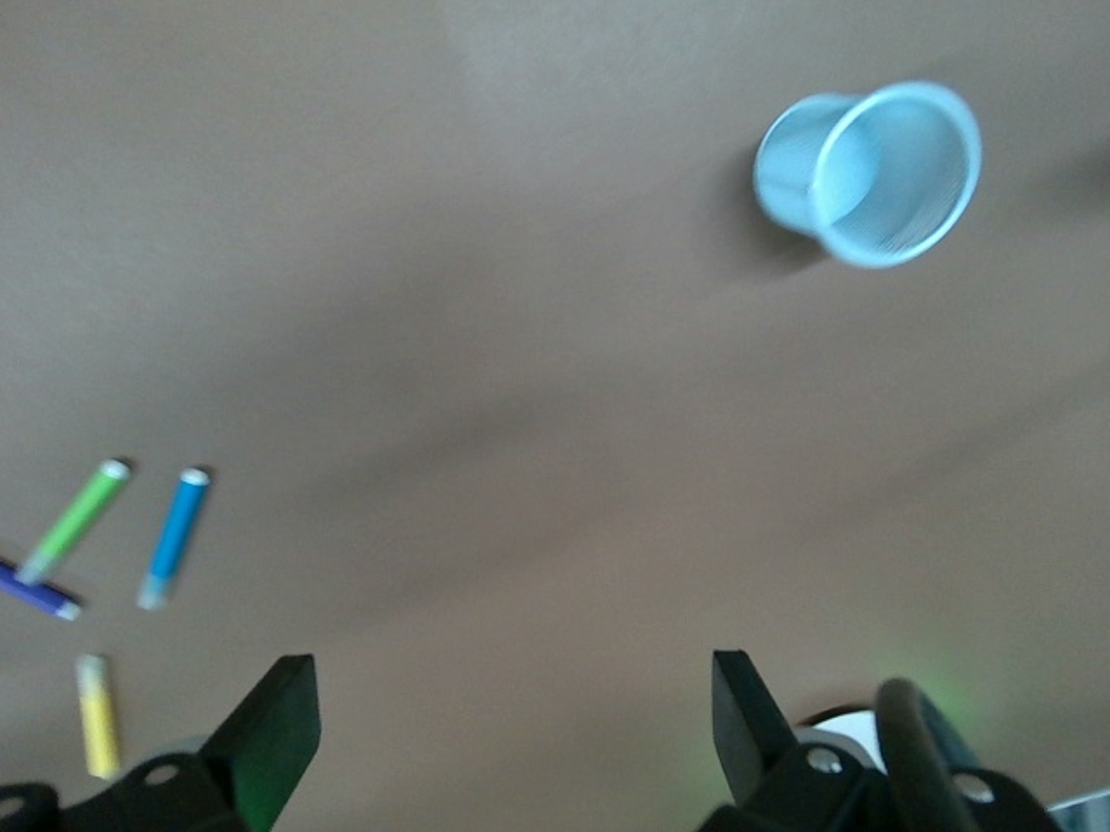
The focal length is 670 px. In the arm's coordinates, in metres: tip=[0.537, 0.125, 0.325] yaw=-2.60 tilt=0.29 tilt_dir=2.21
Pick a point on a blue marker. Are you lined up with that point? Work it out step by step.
Blue marker: pixel (195, 481)
Going straight down, the gripper lands at: (524, 318)
Gap right in the picture ≈ -0.247 m
Gap up in the picture ≈ -0.115 m
Picture right, in the arm's axes = (cos(yaw), sin(yaw)) = (cos(-2.60), sin(-2.60)) = (-0.857, -0.516)
Picture up, in the arm's axes = (-sin(yaw), cos(yaw)) = (0.516, -0.857)
Move = gap right × picture right + gap up × picture up = -0.247 × (-0.857, -0.516) + (-0.115) × (0.516, -0.857) = (0.152, 0.226) m
Target = tip + move = (0.537, 0.125) + (0.152, 0.226) = (0.689, 0.351) m
Length of the move = √(0.152² + 0.226²) = 0.272 m
Lined up (within 0.02 m)? 0.272 ≥ 0.02, so no
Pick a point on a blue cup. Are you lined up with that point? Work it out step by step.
Blue cup: pixel (869, 174)
Going straight down, the gripper lands at: (524, 318)
Gap right in the picture ≈ 0.226 m
Gap up in the picture ≈ 0.094 m
Picture right, in the arm's axes = (cos(yaw), sin(yaw)) = (cos(-2.60), sin(-2.60)) = (-0.857, -0.516)
Picture up, in the arm's axes = (-sin(yaw), cos(yaw)) = (0.516, -0.857)
Move = gap right × picture right + gap up × picture up = 0.226 × (-0.857, -0.516) + 0.094 × (0.516, -0.857) = (-0.145, -0.197) m
Target = tip + move = (0.537, 0.125) + (-0.145, -0.197) = (0.392, -0.072) m
Length of the move = √((-0.145)² + (-0.197)²) = 0.245 m
Lined up (within 0.02 m)? 0.245 ≥ 0.02, so no
